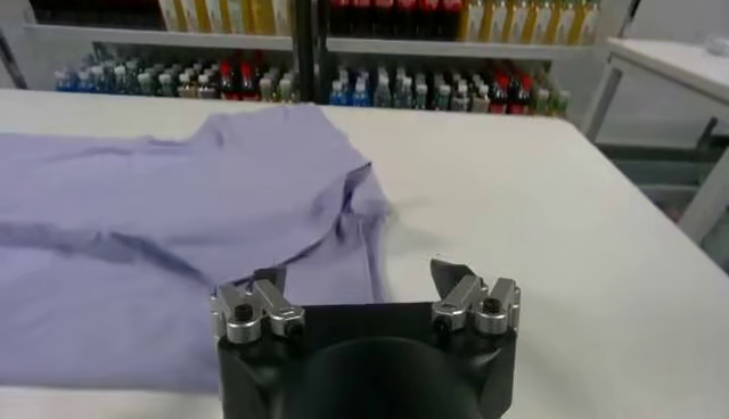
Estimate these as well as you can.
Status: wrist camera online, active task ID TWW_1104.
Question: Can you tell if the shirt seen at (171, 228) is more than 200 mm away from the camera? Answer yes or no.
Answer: yes

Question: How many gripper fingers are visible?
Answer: Two gripper fingers are visible.

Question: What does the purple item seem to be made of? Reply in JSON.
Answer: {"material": "fabric"}

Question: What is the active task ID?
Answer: The active task ID is TWW_1104.

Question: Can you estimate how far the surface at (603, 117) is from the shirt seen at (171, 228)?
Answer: 1284 mm

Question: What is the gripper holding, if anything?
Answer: Nothing; it looks empty.

